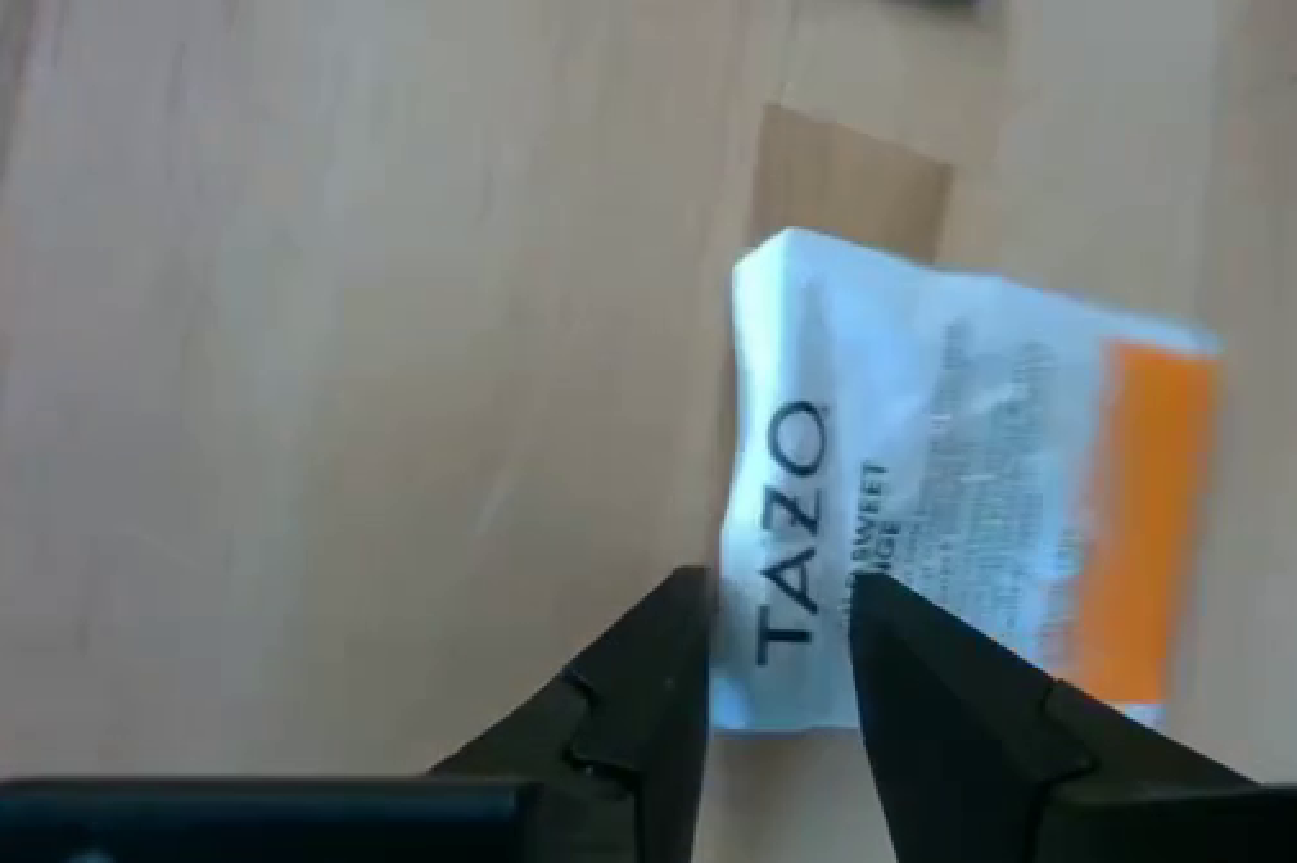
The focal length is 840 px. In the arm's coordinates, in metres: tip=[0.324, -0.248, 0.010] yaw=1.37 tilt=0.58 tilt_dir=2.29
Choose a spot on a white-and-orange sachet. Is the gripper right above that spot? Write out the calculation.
White-and-orange sachet: at (972, 502)
Going straight down, the gripper lands at: (798, 614)
Error right in the image ≈ 0.025 m
Error up in the image ≈ 0.014 m
Image right, in the arm's axes = (cos(yaw), sin(yaw)) = (cos(1.37), sin(1.37)) = (0.199, 0.980)
Image up, in the arm's axes = (-sin(yaw), cos(yaw)) = (-0.980, 0.199)
Move = error right · image right + error up · image up = 0.025 · (0.199, 0.980) + 0.014 · (-0.980, 0.199) = (-0.009, 0.027) m
Goal = tip + move = (0.324, -0.248) + (-0.009, 0.027) = (0.315, -0.221) m
Distance to move = √((-0.009)² + 0.027²) = 0.028 m
Lined up (within 0.02 m)? 0.028 ≥ 0.02, so no
